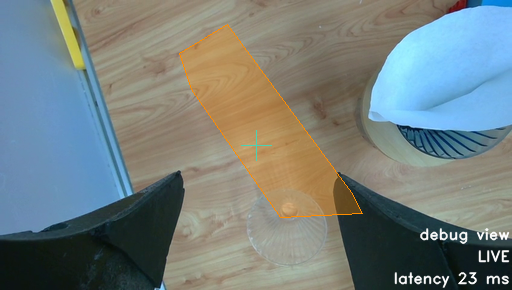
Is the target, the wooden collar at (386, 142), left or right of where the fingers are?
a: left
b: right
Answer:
b
